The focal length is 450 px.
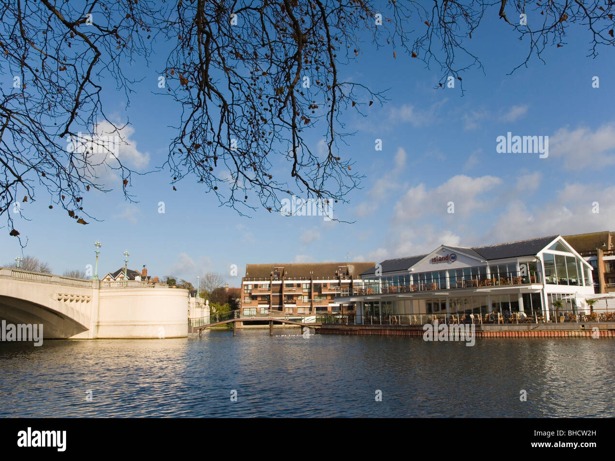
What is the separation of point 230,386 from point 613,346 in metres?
21.8

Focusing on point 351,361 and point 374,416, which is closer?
point 374,416

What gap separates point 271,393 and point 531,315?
91.4 feet

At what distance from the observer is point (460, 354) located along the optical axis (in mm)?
23967

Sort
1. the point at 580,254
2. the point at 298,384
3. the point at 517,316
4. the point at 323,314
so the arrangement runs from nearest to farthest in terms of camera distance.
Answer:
the point at 298,384
the point at 517,316
the point at 580,254
the point at 323,314

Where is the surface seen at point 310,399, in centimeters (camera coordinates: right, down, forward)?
(10, 522, 1381)

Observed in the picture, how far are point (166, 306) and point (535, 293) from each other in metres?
34.7

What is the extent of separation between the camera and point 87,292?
43902mm

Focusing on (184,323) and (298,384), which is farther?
(184,323)

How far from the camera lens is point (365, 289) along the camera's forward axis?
52.0 m

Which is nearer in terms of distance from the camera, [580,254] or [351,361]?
[351,361]

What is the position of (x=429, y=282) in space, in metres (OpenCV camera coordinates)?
(12.12, 5.19, 44.55)

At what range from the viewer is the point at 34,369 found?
2149 cm

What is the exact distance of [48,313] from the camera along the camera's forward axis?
133 ft

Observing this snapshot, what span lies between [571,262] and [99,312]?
1786 inches

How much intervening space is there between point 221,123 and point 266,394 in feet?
39.8

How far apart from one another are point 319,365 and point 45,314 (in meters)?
30.4

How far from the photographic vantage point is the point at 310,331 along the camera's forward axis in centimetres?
5722

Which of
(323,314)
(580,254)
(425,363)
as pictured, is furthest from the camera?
(323,314)

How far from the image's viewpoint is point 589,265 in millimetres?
42733

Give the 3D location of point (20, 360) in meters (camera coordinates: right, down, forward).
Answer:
(-16.23, 7.36, 25.29)

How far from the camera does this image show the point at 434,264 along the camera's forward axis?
147ft

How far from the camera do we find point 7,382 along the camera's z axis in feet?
58.8
